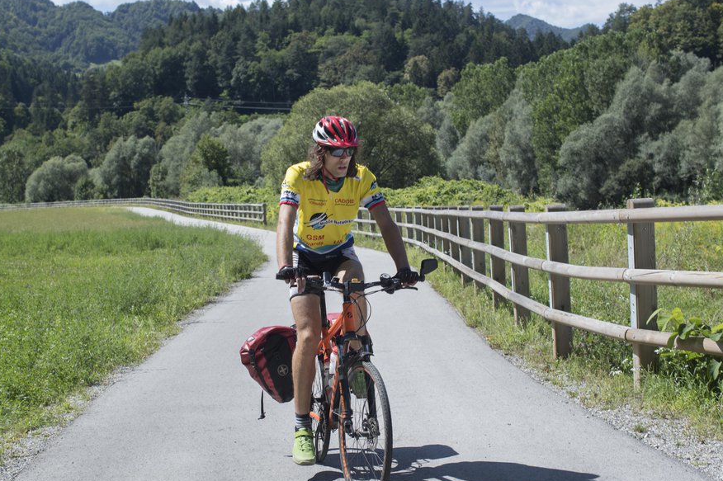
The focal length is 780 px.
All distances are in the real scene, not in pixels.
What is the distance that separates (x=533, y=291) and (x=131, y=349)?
4.66 meters

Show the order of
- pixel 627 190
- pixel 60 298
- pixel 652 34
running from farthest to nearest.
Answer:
1. pixel 652 34
2. pixel 627 190
3. pixel 60 298

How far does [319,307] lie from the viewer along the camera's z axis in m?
4.37

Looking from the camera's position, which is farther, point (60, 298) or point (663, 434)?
point (60, 298)

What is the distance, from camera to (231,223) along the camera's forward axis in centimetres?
4243

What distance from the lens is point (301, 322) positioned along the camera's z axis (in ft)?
14.1

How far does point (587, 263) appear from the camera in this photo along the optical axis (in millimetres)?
10448

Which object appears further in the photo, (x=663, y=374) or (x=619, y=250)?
(x=619, y=250)

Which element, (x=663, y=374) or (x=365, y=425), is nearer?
(x=365, y=425)

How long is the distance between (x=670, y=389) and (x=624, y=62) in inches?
2423

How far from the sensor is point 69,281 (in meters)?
13.7

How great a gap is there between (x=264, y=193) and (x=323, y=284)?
47413 millimetres

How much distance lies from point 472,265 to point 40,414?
6.46m

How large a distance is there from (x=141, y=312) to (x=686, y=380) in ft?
24.8

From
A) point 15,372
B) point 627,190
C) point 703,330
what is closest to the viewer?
point 703,330

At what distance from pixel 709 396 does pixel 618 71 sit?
61211 millimetres

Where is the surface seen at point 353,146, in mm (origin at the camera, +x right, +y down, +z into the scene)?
(-44, -520, 4312)

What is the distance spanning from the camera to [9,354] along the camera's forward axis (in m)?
7.20

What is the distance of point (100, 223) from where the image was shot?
42.8m

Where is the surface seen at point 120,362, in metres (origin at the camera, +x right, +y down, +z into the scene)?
(-2.40, 1.22, 7.73)

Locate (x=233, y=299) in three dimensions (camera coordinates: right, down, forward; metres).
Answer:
(-2.06, 0.95, 12.46)

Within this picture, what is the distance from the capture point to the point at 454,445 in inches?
187

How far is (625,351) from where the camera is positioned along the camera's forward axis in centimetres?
615
